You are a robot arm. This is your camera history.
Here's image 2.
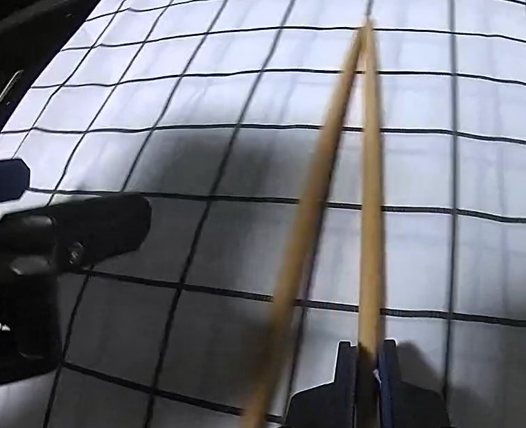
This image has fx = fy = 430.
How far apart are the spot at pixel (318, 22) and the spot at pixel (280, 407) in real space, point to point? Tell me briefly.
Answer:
20.0 centimetres or so.
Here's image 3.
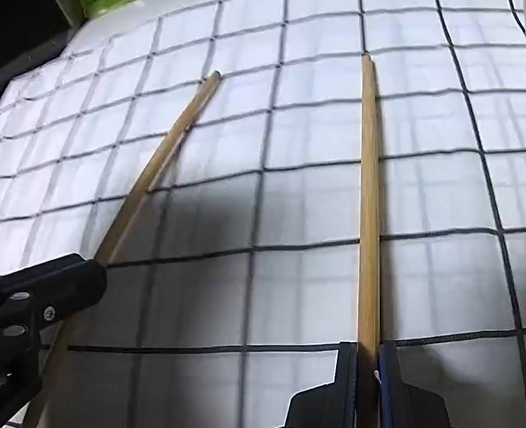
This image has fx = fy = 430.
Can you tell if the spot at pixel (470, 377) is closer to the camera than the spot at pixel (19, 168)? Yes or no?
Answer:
Yes.
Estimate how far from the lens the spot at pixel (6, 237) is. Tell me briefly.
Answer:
Somewhere near 23.3 centimetres.
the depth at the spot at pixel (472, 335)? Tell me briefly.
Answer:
12.1 centimetres, roughly.
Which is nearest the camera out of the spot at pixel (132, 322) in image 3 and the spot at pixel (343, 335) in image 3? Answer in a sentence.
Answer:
The spot at pixel (343, 335) in image 3 sits closer.
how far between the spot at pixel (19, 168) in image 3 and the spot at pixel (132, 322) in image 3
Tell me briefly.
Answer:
Around 17.7 centimetres.
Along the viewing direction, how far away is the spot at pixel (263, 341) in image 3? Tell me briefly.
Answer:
14.4 centimetres, roughly.
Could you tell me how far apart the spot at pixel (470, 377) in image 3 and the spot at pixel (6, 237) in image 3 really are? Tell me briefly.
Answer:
Close to 26.0 centimetres.
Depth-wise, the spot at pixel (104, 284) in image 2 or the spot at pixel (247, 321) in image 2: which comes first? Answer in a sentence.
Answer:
The nearer one is the spot at pixel (247, 321) in image 2.
